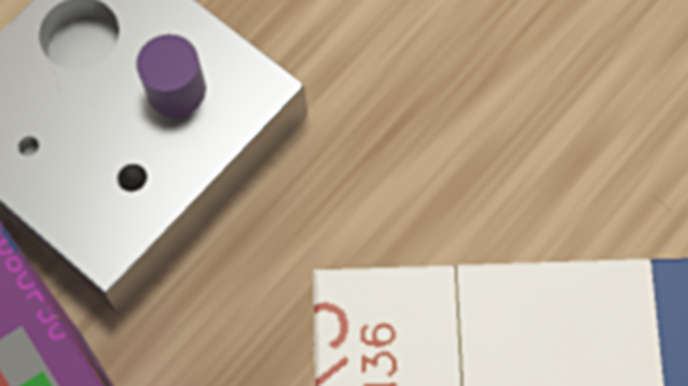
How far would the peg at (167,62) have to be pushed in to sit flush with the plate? 0.02 metres.
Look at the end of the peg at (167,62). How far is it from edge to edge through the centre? 0.02 metres.
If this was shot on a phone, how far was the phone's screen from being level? 21 degrees.
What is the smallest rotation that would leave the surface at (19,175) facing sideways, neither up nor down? 90 degrees.
